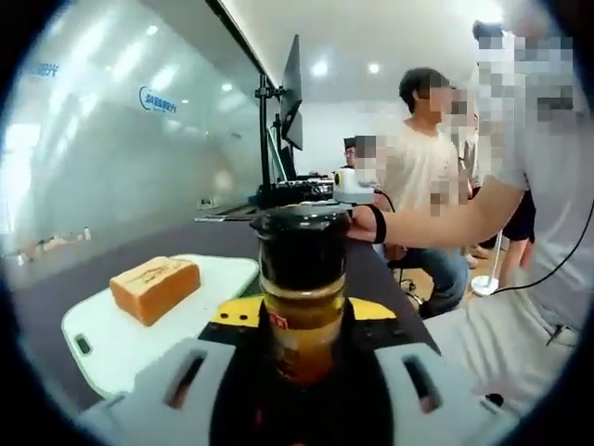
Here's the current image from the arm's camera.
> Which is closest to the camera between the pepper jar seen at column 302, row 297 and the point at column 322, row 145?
the pepper jar seen at column 302, row 297
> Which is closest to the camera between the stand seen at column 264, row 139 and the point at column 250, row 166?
the stand seen at column 264, row 139
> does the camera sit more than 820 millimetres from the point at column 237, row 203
yes
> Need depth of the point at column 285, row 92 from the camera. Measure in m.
0.785 metres
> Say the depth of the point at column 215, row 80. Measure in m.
0.950 metres
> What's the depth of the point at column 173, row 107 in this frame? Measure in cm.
64.7 centimetres
